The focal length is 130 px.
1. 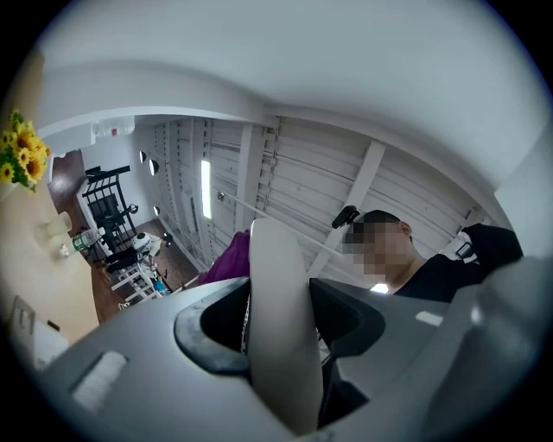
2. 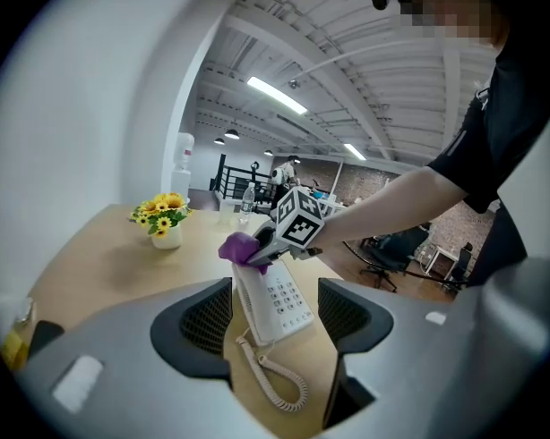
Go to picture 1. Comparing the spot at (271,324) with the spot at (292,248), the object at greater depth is the spot at (292,248).
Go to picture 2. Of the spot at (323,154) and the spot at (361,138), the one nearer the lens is the spot at (361,138).
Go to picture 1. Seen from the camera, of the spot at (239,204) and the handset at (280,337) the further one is the spot at (239,204).
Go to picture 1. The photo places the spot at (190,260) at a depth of 16 ft.
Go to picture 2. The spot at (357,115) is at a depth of 6 ft.
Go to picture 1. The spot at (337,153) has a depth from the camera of 5 ft.
